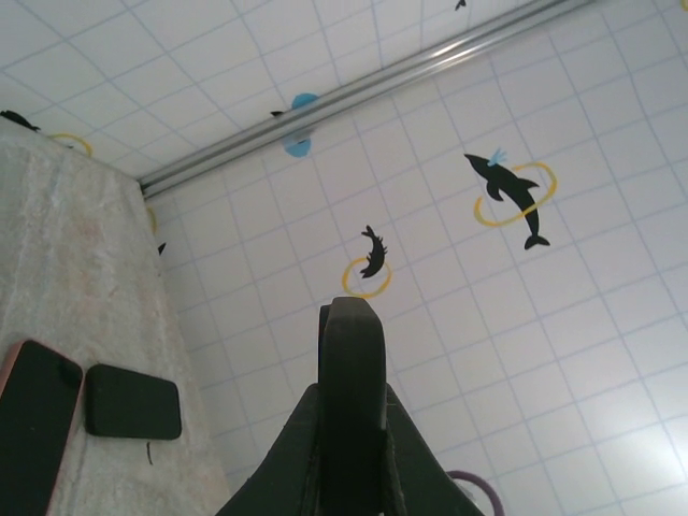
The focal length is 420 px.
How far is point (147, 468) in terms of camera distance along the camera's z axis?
470 mm

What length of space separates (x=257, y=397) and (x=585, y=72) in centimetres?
74.3

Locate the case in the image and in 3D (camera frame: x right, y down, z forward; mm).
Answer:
[133,403], at (-237, 162, 473)

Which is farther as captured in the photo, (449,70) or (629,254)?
(449,70)

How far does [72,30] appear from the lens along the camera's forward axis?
1.388 feet

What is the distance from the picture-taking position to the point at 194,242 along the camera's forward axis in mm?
737

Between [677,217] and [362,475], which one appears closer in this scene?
[362,475]

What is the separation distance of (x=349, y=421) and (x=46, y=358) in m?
0.419

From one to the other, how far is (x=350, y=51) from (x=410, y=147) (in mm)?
176

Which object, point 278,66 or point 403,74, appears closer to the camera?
point 278,66

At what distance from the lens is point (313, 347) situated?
68.7cm

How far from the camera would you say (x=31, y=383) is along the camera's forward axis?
36.3 cm

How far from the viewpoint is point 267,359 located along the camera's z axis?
0.696 m

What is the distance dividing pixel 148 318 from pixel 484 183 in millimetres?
542

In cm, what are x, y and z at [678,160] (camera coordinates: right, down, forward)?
(50.8, -15.0, 63.0)

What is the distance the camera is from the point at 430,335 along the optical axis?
66.1 cm

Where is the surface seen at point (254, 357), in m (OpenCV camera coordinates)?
(-0.147, 0.162, 0.700)

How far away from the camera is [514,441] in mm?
627
